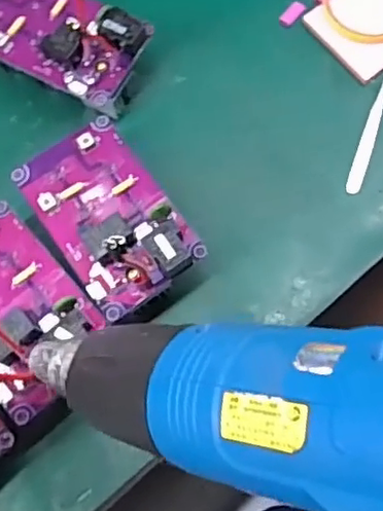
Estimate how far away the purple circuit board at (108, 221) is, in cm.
46.0
